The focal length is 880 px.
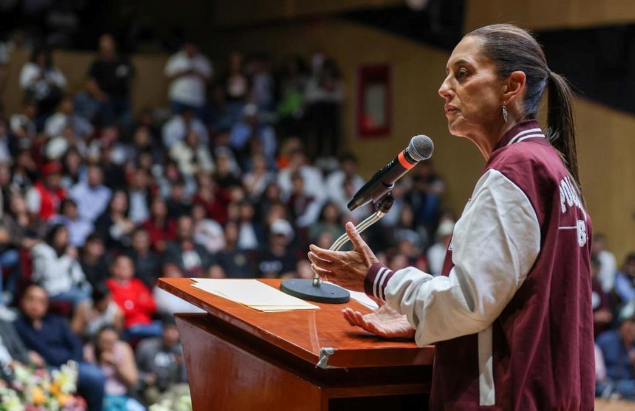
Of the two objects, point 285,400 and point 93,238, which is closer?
point 285,400

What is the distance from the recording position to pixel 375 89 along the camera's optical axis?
10.1 metres

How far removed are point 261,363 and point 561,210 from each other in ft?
1.98

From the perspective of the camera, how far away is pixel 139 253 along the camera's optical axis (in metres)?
6.55

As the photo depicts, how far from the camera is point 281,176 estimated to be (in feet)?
28.8

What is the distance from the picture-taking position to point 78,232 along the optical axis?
22.1 ft

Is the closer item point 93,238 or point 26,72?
point 93,238

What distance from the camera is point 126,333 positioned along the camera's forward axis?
19.2 feet

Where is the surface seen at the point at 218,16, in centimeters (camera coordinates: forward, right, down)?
(1146, -130, -247)

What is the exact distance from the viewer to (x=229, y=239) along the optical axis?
24.0ft

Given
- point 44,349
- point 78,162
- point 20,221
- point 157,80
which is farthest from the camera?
point 157,80

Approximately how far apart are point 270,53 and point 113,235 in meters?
4.84

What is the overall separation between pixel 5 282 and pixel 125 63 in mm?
4114

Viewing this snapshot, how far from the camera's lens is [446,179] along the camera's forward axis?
926 centimetres

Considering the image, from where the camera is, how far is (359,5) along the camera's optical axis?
951cm

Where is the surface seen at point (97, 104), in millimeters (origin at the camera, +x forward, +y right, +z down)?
(8945, -2245, -1028)

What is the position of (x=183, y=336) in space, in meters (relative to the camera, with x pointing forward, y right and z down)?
(1.88, -0.29, 0.28)

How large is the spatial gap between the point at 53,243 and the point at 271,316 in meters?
4.80

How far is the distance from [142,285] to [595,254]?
4025 mm

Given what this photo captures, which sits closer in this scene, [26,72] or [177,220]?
[177,220]

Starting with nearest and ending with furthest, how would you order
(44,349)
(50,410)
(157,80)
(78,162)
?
1. (50,410)
2. (44,349)
3. (78,162)
4. (157,80)

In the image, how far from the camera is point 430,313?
4.82 ft

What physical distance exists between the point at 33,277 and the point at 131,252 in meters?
0.97
